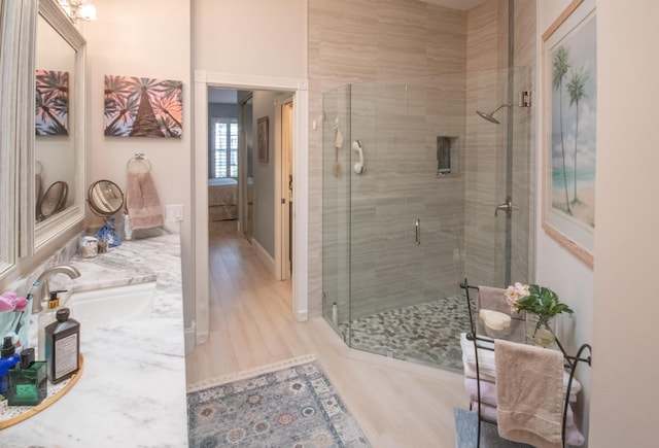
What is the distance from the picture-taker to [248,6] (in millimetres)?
2885

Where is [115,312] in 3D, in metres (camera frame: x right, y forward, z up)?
(-0.92, 1.60, -0.38)

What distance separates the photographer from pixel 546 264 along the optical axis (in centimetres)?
198

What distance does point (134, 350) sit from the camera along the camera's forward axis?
1.05 metres

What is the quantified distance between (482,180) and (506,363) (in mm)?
2267

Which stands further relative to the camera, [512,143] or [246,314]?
[246,314]

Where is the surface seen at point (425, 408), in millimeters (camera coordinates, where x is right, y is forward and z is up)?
(547, 2111, -1048)

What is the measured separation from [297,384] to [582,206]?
184 cm

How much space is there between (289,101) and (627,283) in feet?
12.3

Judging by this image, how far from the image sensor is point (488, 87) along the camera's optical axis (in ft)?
10.3

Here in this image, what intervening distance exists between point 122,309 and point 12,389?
0.85 m

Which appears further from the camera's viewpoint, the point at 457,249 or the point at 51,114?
the point at 457,249

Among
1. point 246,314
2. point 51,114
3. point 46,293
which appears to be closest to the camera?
point 46,293

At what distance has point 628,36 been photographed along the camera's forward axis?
27.0 inches

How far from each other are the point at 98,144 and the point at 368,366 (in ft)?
7.61

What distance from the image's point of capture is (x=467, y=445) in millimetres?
1744

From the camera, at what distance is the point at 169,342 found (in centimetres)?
110

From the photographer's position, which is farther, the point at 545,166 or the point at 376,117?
the point at 376,117

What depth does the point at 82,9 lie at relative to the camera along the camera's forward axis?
2.04m

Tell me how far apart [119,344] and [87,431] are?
37 cm

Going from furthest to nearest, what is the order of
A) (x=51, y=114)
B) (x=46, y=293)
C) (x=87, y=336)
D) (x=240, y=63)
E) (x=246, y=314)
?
(x=246, y=314) → (x=240, y=63) → (x=51, y=114) → (x=46, y=293) → (x=87, y=336)

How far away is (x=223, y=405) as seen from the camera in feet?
7.02

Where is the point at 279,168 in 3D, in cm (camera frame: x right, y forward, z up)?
(-58, 432, 65)
